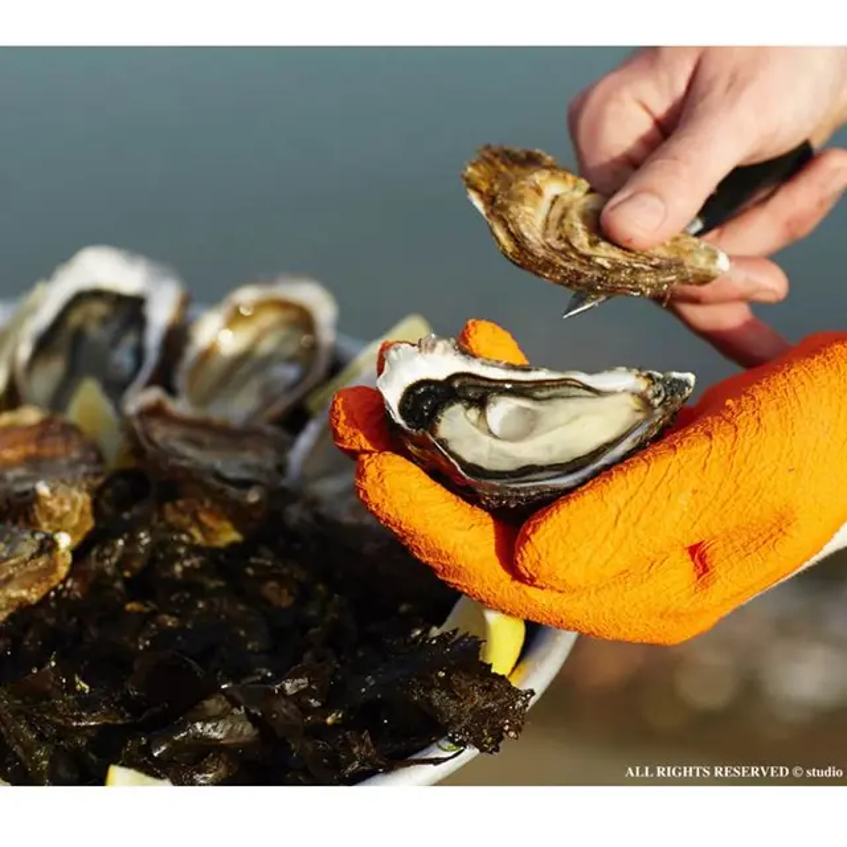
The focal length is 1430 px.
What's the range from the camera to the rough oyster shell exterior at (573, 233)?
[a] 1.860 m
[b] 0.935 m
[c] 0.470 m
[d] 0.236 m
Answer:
[c] 0.470 m
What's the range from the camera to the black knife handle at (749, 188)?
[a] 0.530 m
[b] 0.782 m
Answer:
[a] 0.530 m
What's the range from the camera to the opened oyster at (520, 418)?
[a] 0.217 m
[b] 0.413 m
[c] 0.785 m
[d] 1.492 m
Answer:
[b] 0.413 m
